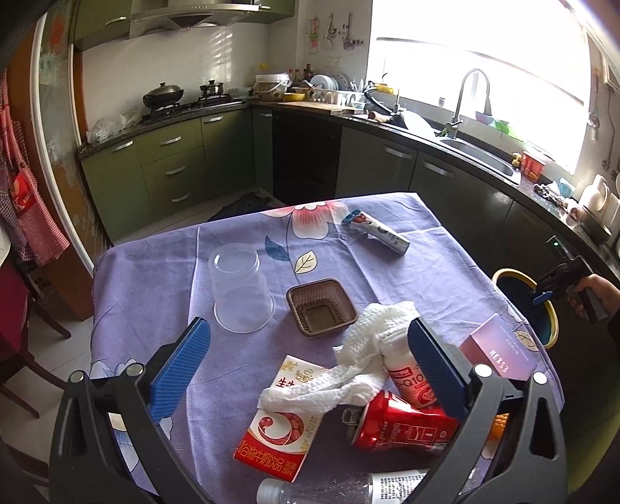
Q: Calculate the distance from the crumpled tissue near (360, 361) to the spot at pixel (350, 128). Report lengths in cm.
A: 103.5cm
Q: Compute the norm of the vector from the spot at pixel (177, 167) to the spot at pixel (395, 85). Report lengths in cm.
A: 156.3cm
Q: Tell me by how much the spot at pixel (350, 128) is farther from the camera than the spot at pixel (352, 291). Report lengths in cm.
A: 65.2cm
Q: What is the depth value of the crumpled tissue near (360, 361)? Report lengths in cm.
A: 19.4cm
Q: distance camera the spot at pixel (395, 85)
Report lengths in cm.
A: 119.1cm
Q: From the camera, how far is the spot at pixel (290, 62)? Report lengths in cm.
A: 155.6cm
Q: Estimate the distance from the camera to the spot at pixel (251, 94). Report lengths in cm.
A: 161.3cm
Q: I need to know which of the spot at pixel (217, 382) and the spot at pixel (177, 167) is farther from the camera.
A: the spot at pixel (177, 167)
